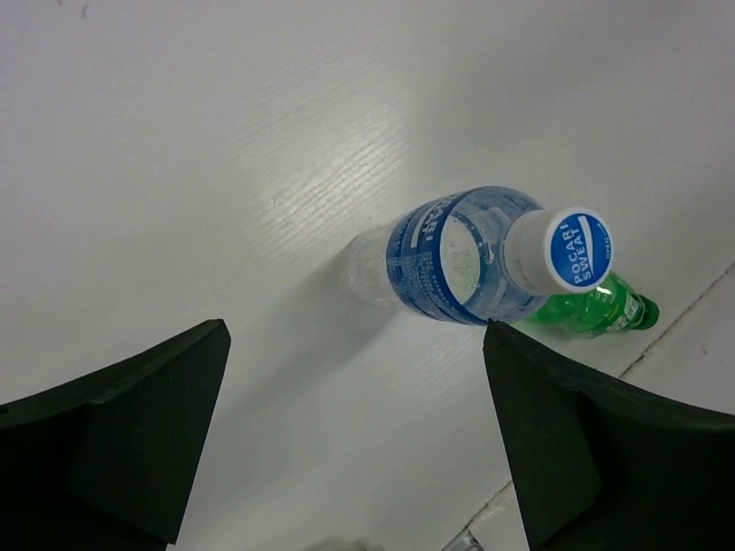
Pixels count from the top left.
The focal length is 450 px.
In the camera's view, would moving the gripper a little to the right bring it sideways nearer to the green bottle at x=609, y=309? yes
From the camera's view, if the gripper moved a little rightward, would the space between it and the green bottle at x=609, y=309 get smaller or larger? smaller
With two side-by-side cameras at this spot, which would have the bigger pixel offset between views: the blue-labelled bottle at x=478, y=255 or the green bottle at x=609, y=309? the blue-labelled bottle
